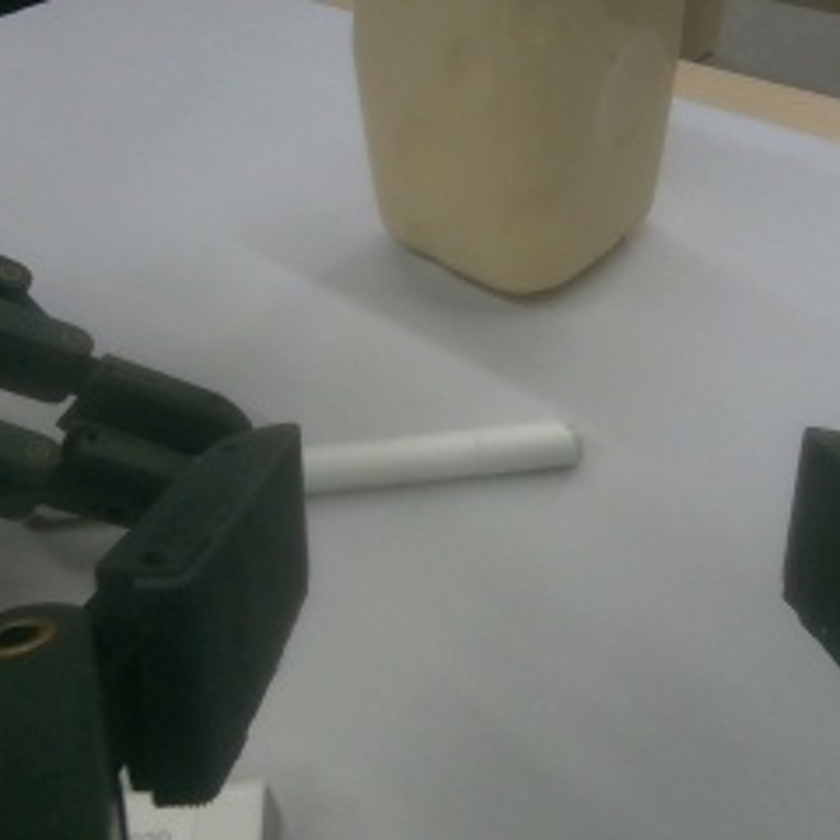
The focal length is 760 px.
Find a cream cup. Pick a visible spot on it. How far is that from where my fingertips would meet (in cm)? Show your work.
Where the fingertips would meet: at (539, 464), depth ~ 11.2 cm
Cream cup: at (519, 120), depth ~ 21.1 cm
Ahead = object depth - fingertip depth = 21.1 - 11.2 = 9.9 cm
Right of the fingertips ~ 0.3 cm
Down from the fingertips ~ -9.0 cm
Straight-line distance = sqrt(ahead**2 + right**2 + down**2) = sqrt(9.9**2 + 0.3**2 + (-9.0)**2) = 13.4 cm
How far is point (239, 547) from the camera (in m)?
0.08
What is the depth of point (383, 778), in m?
0.16
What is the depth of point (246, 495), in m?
0.08
